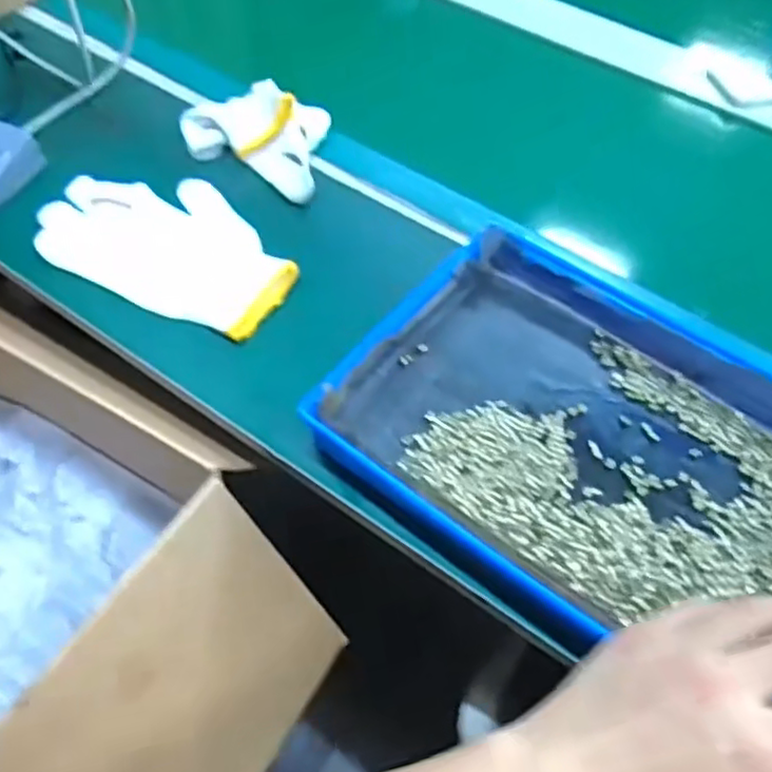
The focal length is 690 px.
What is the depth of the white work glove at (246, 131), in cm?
65.1
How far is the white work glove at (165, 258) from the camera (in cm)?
58.7
